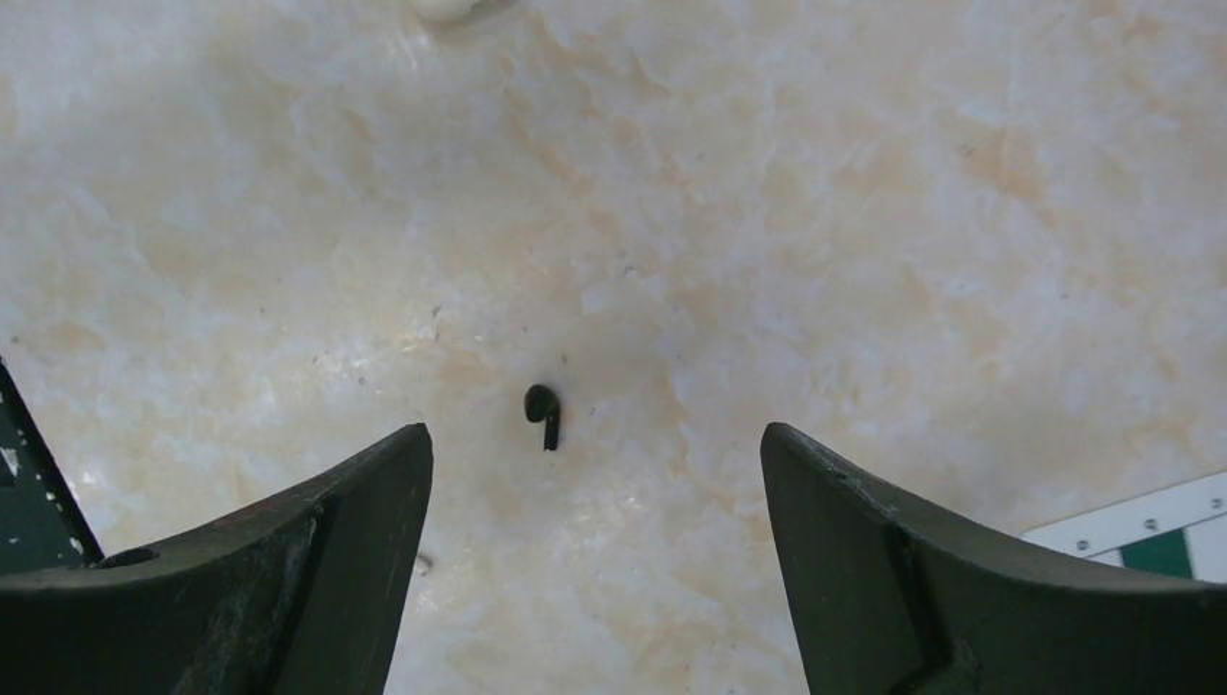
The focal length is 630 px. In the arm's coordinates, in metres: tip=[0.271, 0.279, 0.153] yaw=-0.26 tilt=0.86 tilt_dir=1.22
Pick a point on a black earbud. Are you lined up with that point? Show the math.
Black earbud: at (543, 406)
Spot straight below the gripper: (570, 393)
Offset right in the image ≈ -0.013 m
Offset up in the image ≈ -0.006 m
Image right, in the arm's axes = (cos(yaw), sin(yaw)) = (cos(-0.26), sin(-0.26)) = (0.966, -0.257)
Image up, in the arm's axes = (-sin(yaw), cos(yaw)) = (0.257, 0.966)
Move = offset right × image right + offset up × image up = -0.013 × (0.966, -0.257) + (-0.006) × (0.257, 0.966) = (-0.014, -0.002) m
Goal = tip + move = (0.271, 0.279) + (-0.014, -0.002) = (0.257, 0.277) m
Distance to move = √((-0.014)² + (-0.002)²) = 0.014 m
Lined up (within 0.02 m)? 0.014 < 0.02, so yes
